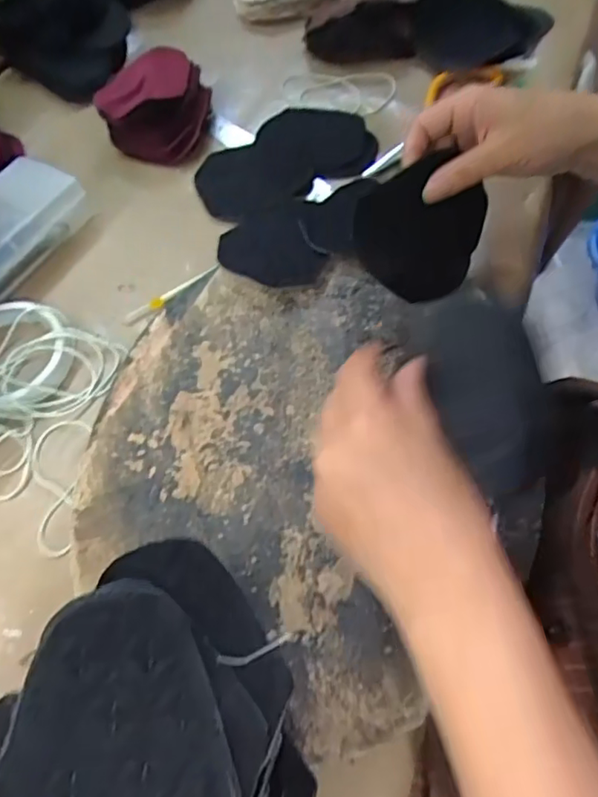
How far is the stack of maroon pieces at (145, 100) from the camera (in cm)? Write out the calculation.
Edge pixels: (159, 47), (159, 165)
Real size ≈ 11.6 cm
Apparent size = 165 - 47 = 118 px
Focal length ≈ 580 px
Distance = focal length · real size / apparent size = 580 · 11.6 / 118 = 57.0 cm
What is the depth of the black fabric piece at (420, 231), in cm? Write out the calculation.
Edge pixels: (364, 267), (486, 192)
Real size ≈ 10.1 cm
Apparent size = √((486 - 364)² + (267 - 192)²) = 143 px
Distance = focal length · real size / apparent size = 580 · 10.1 / 143 = 41.0 cm
